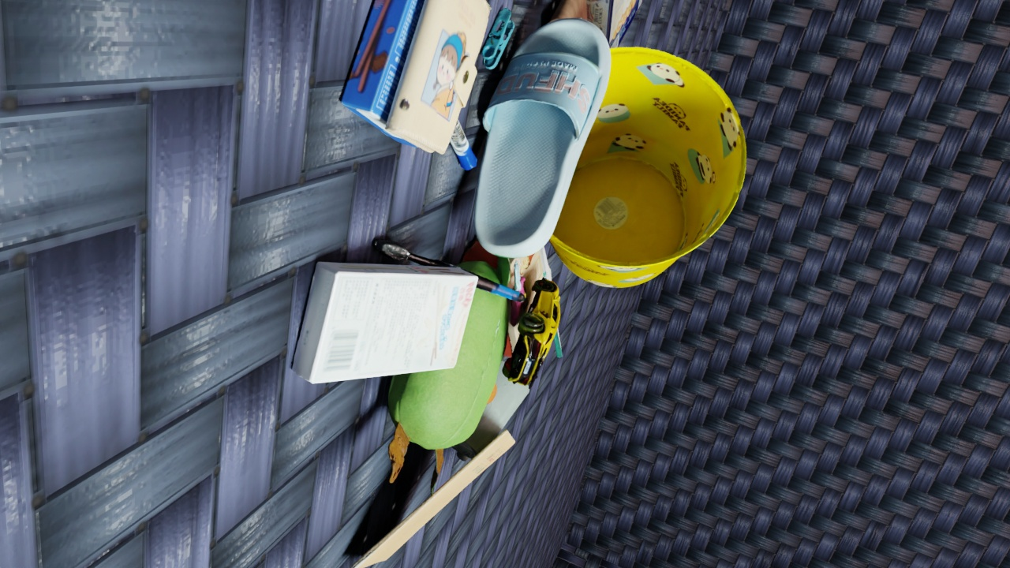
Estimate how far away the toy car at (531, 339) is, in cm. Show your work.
Edge pixels: (556, 283), (520, 384)
Actual size parallel to the image plane ~ 11.4 cm
Size in the image = sqrt((556 - 520)**2 + (384 - 283)**2) = 107 px
Focal length ~ 720 px
Distance from the camera = focal length * actual size / size in the image = 720 * 11.4 / 107 = 76.7 cm
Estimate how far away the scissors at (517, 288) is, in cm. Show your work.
Edge pixels: (520, 259), (515, 326)
Actual size parallel to the image plane ~ 6.7 cm
Size in the image = sqrt((520 - 515)**2 + (326 - 259)**2) = 67 px
Distance from the camera = focal length * actual size / size in the image = 720 * 6.7 / 67 = 72.0 cm
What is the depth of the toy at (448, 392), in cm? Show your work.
Edge pixels: (511, 276), (390, 479)
Actual size parallel to the image plane ~ 23.4 cm
Size in the image = sqrt((511 - 390)**2 + (479 - 276)**2) = 236 px
Distance from the camera = focal length * actual size / size in the image = 720 * 23.4 / 236 = 71.4 cm
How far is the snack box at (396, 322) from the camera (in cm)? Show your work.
Edge pixels: (303, 320), (466, 326)
Actual size parallel to the image plane ~ 12.8 cm
Size in the image = sqrt((466 - 303)**2 + (326 - 320)**2) = 163 px
Distance from the camera = focal length * actual size / size in the image = 720 * 12.8 / 163 = 56.5 cm
